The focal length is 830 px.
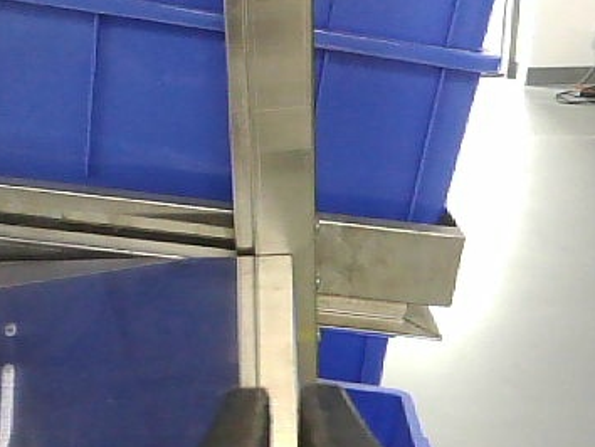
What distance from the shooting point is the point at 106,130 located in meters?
0.725

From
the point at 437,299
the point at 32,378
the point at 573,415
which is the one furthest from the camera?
the point at 573,415

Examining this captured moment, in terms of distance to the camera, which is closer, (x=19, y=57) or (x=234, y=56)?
(x=234, y=56)

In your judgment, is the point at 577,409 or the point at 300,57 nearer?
the point at 300,57

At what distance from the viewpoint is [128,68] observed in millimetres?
706

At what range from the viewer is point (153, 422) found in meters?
0.429

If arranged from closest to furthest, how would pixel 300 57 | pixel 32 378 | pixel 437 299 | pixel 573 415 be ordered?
pixel 32 378 < pixel 300 57 < pixel 437 299 < pixel 573 415

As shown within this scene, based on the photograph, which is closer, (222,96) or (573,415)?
(222,96)

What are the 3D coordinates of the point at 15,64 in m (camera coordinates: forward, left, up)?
(0.704, 0.239, 0.135)

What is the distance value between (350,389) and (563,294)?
141.5 centimetres

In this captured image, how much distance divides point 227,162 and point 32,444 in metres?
0.370

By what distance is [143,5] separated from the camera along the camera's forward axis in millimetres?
673

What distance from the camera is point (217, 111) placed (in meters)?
0.719

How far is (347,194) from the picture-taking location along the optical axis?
2.452 ft

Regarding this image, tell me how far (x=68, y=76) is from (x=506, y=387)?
59.70 inches

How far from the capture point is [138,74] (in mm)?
708

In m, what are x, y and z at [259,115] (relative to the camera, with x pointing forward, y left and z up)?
(0.622, 0.029, 0.081)

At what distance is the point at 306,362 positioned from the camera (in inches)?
23.93

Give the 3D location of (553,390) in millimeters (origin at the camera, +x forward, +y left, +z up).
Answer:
(1948, -595, -392)

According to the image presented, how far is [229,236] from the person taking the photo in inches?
26.95

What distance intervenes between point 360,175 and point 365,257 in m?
0.076

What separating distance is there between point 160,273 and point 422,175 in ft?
0.848

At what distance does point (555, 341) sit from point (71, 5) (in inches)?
70.47
